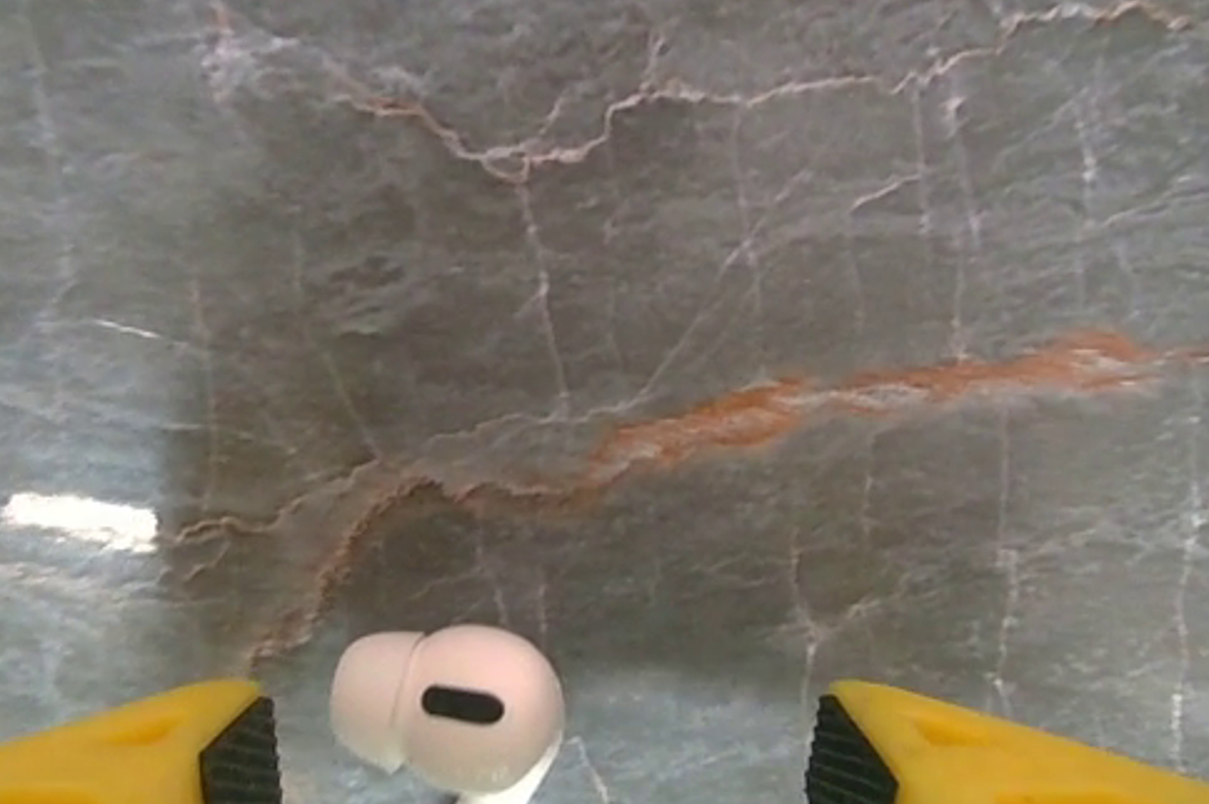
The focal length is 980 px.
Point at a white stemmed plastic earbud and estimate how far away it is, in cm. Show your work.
Location: (460, 705)
Opposite edges: (410, 768), (553, 672)
Span in the image = √((553 − 410)² + (768 − 672)²) = 172 px
True span ≈ 1.6 cm
Distance from the camera = focal length × true span ÷ span in the image = 980 × 1.6 ÷ 172 = 9.1 cm
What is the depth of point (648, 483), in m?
0.095
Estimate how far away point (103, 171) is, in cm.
8.7
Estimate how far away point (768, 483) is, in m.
0.095
